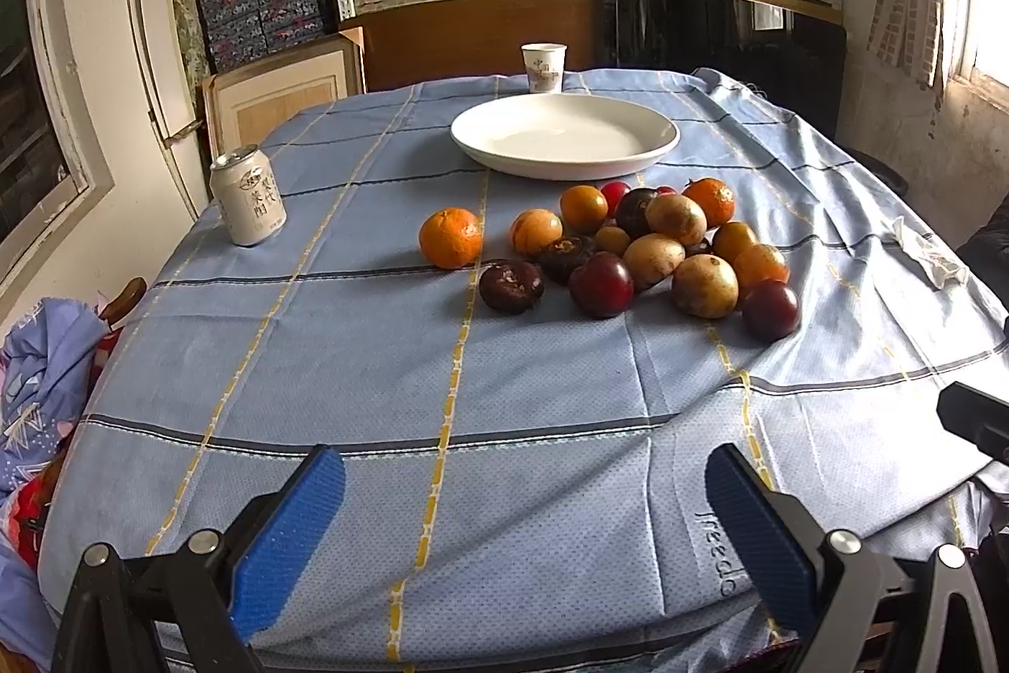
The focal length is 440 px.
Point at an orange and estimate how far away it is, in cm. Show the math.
Position in the image: (452, 234)
Endpoints: (421, 248), (481, 228)
Apparent size = √((481 - 421)² + (248 - 228)²) = 63 px
Real size ≈ 4.6 cm
Distance = focal length · real size / apparent size = 440 · 4.6 / 63 = 32.1 cm
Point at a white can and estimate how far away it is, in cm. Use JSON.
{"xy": [244, 188], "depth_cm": 33.8}
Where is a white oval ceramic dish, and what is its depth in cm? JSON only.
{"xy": [548, 136], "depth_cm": 50.2}
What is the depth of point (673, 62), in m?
1.246
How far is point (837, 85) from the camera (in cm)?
123.5
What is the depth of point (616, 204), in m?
0.355
